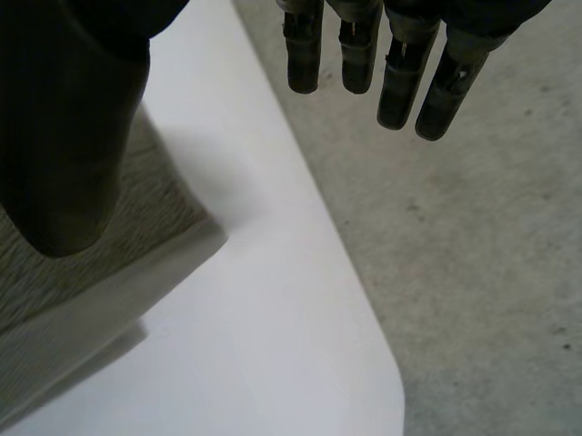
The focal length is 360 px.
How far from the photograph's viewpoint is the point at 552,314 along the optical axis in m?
0.435

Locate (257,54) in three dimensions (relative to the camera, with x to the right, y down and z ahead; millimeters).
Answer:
(-41, -219, 487)

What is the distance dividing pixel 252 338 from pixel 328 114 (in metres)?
0.323

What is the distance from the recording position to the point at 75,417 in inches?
5.39

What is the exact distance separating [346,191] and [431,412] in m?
0.348

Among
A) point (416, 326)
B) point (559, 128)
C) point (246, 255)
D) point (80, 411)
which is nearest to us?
point (80, 411)

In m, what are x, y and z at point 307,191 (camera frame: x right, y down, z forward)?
(0.026, -0.031, 0.466)

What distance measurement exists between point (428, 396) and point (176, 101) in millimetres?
512

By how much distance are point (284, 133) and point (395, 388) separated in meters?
0.370

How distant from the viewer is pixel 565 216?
408mm

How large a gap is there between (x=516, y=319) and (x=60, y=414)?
1.625ft

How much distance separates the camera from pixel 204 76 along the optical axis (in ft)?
1.127

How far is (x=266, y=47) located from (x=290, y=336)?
377mm

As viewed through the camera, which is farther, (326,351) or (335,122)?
(335,122)

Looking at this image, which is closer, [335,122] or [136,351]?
[136,351]

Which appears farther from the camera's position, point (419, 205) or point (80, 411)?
point (419, 205)

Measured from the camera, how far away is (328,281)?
41.6cm

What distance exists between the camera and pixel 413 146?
447 millimetres

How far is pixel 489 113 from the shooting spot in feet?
1.347

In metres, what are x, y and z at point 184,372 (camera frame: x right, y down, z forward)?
(-0.055, 0.083, 0.188)

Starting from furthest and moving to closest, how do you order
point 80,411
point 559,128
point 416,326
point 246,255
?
point 416,326 → point 559,128 → point 246,255 → point 80,411

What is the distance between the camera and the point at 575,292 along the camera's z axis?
1.383ft

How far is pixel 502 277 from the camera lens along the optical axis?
17.52 inches
